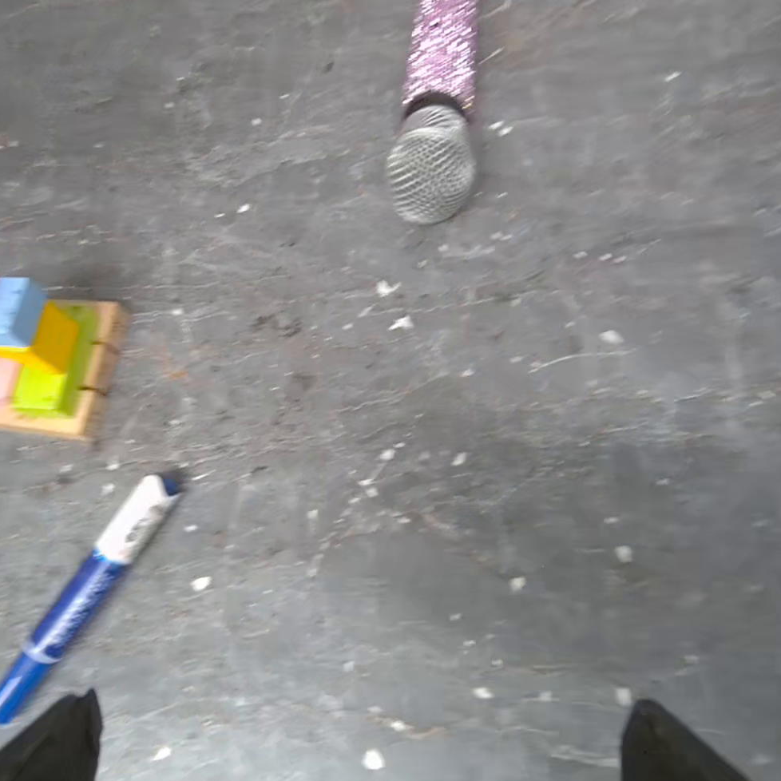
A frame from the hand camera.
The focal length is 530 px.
Is the blue-and-white marker pen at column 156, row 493 still farther away than 12 cm along the line the tool tip is pointing?
1. Yes 2. No
1
If I wanted my jaws lined up with the blue-and-white marker pen, how far would I slide sideways?
1. left: 10 cm 2. right: 10 cm
1
